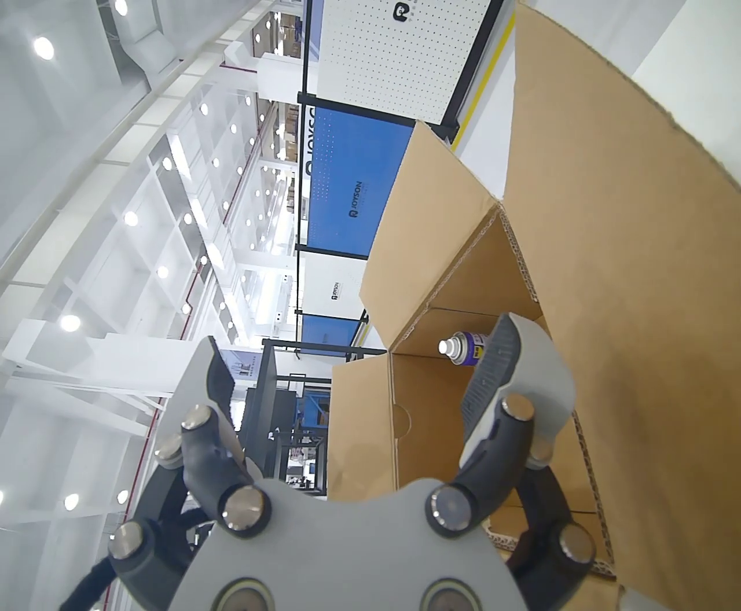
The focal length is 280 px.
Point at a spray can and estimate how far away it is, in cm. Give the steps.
Pixel: (458, 349)
Endpoints: (460, 365), (464, 331)
Apparent span = √((464 - 460)² + (365 - 331)²) = 34 px
Real span ≈ 4.2 cm
Distance = focal length · real span / apparent span = 280 · 4.2 / 34 = 34.6 cm
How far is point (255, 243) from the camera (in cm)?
616.9
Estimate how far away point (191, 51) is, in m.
4.148
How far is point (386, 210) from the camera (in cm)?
35.3
